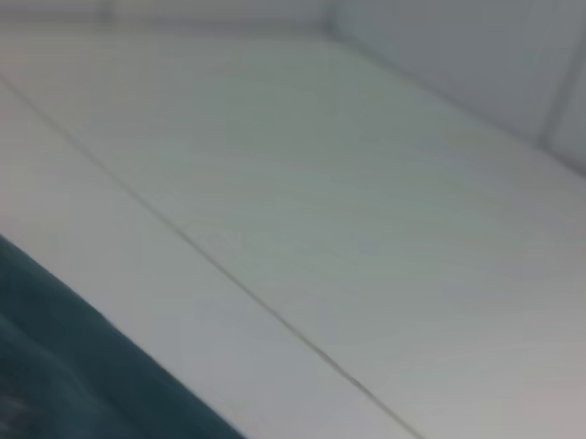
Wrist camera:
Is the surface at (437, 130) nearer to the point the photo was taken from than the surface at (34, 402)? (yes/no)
no

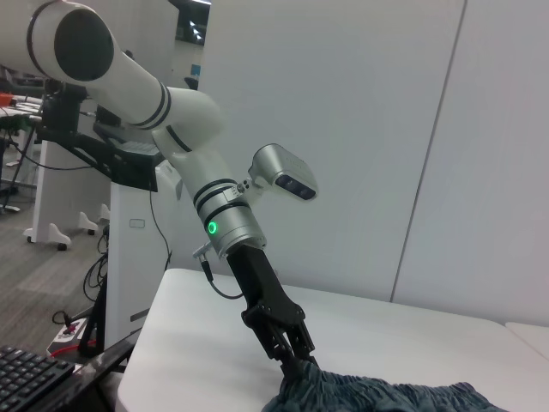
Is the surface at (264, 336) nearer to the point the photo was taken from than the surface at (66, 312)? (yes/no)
yes

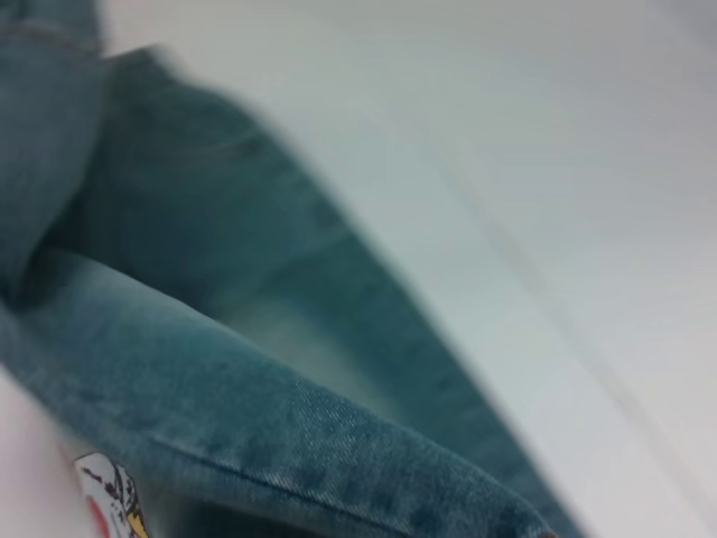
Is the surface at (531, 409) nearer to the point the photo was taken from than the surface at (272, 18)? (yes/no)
yes

